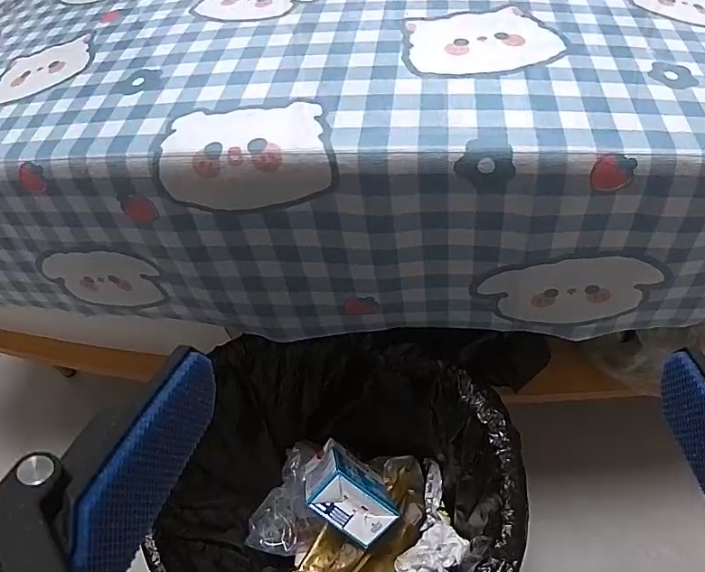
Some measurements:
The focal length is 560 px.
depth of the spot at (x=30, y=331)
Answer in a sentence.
The spot at (x=30, y=331) sits 59.3 cm from the camera.

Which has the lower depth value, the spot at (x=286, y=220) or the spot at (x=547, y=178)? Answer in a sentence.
Comparing the spot at (x=286, y=220) and the spot at (x=547, y=178), the smaller distance from the camera belongs to the spot at (x=547, y=178).

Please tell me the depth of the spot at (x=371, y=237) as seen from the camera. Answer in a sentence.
The spot at (x=371, y=237) is at a depth of 31.4 cm.

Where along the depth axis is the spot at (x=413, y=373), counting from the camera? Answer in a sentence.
The spot at (x=413, y=373) has a depth from the camera of 43.3 cm.

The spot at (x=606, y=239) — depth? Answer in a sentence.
From the lens, the spot at (x=606, y=239) is about 29.7 cm away.

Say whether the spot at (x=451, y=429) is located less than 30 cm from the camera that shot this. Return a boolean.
False

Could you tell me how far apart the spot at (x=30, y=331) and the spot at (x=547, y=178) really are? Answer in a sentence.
The vector from the spot at (x=30, y=331) to the spot at (x=547, y=178) has a length of 60.1 cm.

